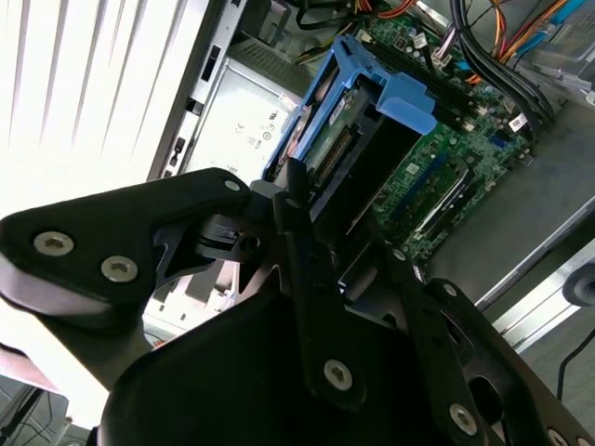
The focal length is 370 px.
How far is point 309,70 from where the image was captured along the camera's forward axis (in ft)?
1.338

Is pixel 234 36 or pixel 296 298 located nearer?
pixel 296 298

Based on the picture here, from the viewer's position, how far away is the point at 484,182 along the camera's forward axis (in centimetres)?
45.6

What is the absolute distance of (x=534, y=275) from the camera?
13.17 inches

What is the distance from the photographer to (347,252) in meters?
0.136

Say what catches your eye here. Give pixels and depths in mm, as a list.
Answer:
- disk (363,122): 126 mm

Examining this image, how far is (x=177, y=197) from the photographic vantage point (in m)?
0.093

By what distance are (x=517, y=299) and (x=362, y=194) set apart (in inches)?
11.67

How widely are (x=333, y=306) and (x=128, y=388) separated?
0.042m

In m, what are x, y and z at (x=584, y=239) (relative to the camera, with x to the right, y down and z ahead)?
(0.247, 0.016, 0.312)

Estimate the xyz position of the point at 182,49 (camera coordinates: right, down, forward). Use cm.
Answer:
(-13.1, -19.8, 42.2)

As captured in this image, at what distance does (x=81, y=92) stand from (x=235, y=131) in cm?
28.2

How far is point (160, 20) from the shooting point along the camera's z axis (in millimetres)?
409

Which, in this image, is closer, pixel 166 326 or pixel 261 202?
pixel 261 202

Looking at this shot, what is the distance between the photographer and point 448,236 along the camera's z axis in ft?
1.636

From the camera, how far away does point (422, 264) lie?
0.522m

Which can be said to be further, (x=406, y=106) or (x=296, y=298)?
(x=406, y=106)
